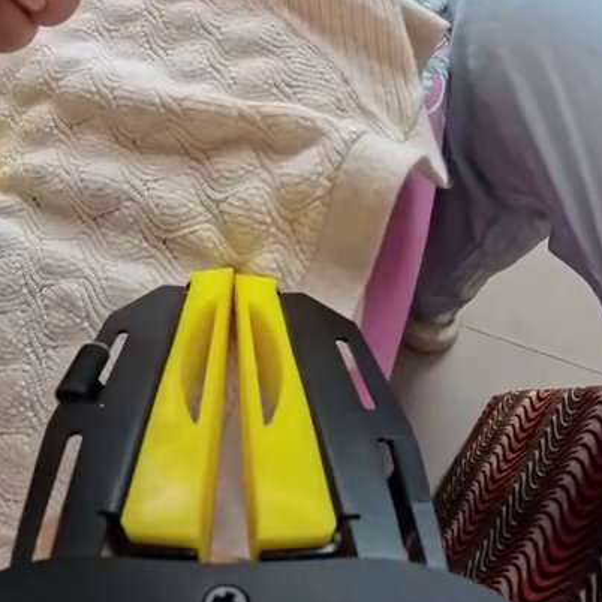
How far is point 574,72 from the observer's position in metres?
0.170

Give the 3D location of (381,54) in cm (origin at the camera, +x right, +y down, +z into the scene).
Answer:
(4.6, -13.0, 20.0)

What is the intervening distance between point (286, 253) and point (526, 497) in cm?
36.5

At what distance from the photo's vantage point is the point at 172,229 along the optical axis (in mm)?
172

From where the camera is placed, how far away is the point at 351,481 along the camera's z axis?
71 mm

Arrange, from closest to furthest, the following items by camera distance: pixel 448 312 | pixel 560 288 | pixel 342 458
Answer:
pixel 342 458 → pixel 448 312 → pixel 560 288

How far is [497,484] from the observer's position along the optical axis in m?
0.436

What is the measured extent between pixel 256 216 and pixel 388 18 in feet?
0.439

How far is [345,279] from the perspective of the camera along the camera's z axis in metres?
0.181

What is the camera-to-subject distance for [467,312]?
0.710 m

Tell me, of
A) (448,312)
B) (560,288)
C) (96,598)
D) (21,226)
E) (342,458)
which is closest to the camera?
(96,598)

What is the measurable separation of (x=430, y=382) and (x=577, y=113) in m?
0.556

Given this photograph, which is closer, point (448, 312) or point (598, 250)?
point (598, 250)

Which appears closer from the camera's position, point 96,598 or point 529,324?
point 96,598

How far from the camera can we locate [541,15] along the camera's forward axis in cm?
17.8

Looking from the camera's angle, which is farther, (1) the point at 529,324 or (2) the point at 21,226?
(1) the point at 529,324

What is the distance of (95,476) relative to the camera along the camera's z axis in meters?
0.064

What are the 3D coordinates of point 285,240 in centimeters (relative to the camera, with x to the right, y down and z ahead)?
(-0.6, -2.5, 17.6)

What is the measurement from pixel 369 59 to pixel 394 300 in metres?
0.127

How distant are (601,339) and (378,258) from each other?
714 mm

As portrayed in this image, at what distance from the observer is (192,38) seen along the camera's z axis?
0.633ft

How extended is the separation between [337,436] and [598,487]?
31.8 cm

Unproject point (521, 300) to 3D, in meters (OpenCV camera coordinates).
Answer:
(0.399, 0.003, 0.710)
